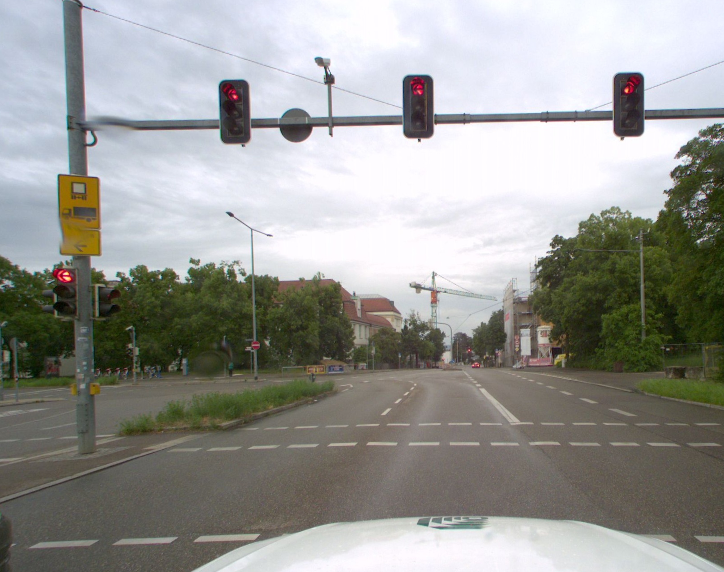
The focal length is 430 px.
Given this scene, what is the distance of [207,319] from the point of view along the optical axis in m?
53.3

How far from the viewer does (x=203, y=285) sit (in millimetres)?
54565

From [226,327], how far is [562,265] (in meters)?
38.1

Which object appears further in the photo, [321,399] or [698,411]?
[321,399]

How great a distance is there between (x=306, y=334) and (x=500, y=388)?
117 feet

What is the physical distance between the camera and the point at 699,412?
32.0ft

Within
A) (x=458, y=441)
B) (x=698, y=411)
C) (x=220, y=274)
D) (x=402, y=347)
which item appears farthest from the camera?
(x=402, y=347)

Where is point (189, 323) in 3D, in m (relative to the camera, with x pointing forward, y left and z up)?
(56.95, 19.97, -4.86)

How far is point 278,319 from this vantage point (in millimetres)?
52435

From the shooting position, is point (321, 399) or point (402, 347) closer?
point (321, 399)

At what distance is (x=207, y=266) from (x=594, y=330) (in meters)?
50.8

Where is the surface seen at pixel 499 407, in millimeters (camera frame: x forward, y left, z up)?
(11535, -3878, -3385)

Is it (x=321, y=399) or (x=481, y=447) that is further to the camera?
(x=321, y=399)

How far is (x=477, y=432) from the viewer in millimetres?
7986

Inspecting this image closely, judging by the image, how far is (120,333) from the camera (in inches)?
2447

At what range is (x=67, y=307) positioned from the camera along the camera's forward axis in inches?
2292

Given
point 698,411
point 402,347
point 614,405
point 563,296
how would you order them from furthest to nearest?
point 402,347
point 563,296
point 614,405
point 698,411

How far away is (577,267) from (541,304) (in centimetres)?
1421

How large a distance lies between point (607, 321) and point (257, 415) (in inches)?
1145

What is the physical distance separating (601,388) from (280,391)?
13544 mm

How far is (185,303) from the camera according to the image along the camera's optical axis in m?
57.9

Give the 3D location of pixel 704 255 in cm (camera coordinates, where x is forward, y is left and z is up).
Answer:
(1609, -1419, 142)

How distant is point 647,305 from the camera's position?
32183 mm
